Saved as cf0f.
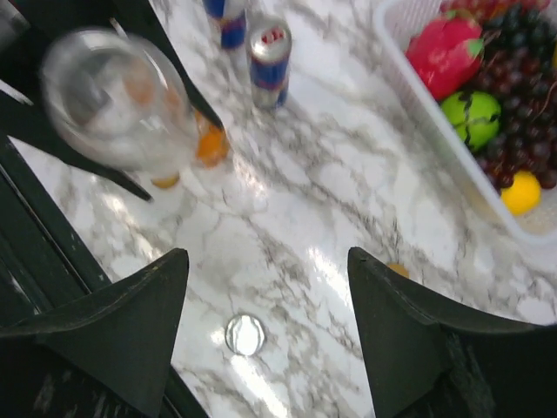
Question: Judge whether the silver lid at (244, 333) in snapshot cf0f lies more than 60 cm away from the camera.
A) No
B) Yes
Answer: A

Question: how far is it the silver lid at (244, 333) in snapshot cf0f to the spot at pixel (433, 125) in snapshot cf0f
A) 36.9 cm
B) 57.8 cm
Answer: A

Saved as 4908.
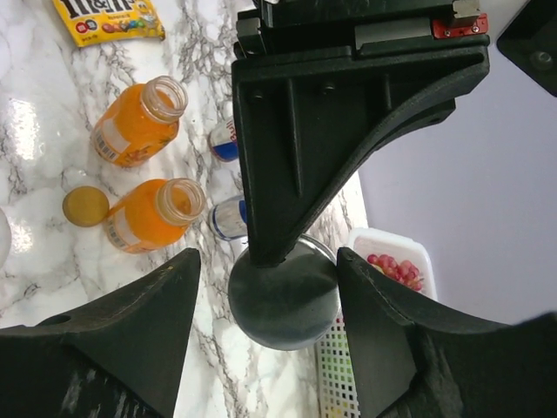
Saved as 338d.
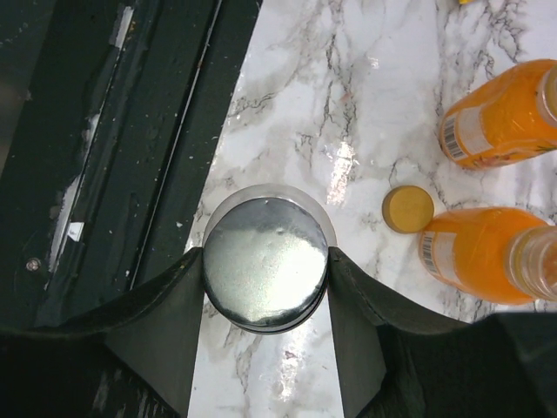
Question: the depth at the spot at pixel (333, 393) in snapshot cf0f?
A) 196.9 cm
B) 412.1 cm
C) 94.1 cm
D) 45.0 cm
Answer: D

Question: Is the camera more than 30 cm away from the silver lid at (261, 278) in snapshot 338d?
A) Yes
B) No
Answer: B

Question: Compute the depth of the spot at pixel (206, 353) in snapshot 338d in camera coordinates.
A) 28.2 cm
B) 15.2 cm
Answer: A

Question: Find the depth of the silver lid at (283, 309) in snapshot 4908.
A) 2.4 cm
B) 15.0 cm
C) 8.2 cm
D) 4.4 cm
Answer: B

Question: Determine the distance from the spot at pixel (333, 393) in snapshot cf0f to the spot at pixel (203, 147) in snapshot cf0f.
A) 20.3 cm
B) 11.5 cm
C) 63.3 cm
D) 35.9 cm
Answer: D

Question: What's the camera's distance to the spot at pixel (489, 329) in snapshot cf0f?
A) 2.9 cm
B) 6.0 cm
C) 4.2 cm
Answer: B

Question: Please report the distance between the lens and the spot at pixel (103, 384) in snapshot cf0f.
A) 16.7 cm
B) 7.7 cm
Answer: B

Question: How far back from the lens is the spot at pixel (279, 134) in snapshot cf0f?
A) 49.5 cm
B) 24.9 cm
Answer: A

